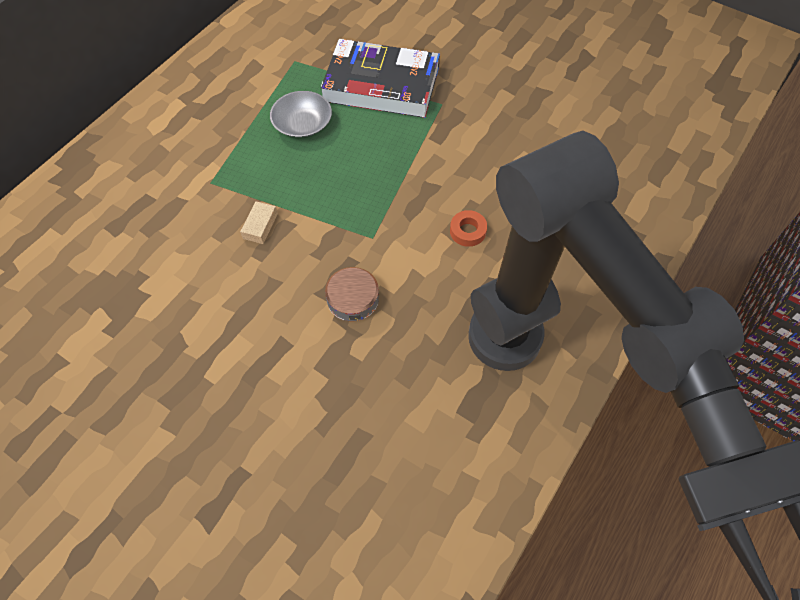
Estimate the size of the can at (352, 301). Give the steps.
Real size ~ 8.8 cm
Edges: (352, 267), (352, 320)
Size in the image = 320 - 267 = 53 px
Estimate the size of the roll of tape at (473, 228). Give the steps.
Real size ~ 6.1 cm
Edges: (450, 228), (486, 228)
Size in the image = 486 - 450 = 36 px
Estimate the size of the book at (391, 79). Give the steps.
Real size ~ 21.0 cm
Edges: (327, 69), (433, 86)
Size in the image = sqrt((433 - 327)**2 + (86 - 69)**2) = 107 px
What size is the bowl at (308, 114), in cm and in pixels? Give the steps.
Real size ~ 11.3 cm
Edges: (270, 114), (330, 114)
Size in the image = 330 - 270 = 60 px
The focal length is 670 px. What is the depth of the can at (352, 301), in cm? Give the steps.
Distance from the camera = focal length * real size / size in the image = 670 * 8.8 / 53 = 111.2 cm
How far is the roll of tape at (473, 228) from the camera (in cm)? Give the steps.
Distance from the camera = focal length * real size / size in the image = 670 * 6.1 / 36 = 113.5 cm
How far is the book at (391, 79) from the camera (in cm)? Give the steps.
Distance from the camera = focal length * real size / size in the image = 670 * 21.0 / 107 = 131.5 cm
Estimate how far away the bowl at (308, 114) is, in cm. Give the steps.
Distance from the camera = focal length * real size / size in the image = 670 * 11.3 / 60 = 126.2 cm
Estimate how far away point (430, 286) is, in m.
1.102
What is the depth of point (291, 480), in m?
0.950
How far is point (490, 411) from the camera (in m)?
0.997
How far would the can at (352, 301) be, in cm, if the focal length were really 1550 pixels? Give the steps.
Distance from the camera = focal length * real size / size in the image = 1550 * 8.8 / 53 = 257.4 cm
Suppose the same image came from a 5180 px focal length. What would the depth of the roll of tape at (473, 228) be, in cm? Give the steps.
Distance from the camera = focal length * real size / size in the image = 5180 * 6.1 / 36 = 877.7 cm
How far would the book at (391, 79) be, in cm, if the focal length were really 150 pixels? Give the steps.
Distance from the camera = focal length * real size / size in the image = 150 * 21.0 / 107 = 29.4 cm
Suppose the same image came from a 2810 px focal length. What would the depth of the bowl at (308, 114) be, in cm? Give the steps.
Distance from the camera = focal length * real size / size in the image = 2810 * 11.3 / 60 = 529.2 cm
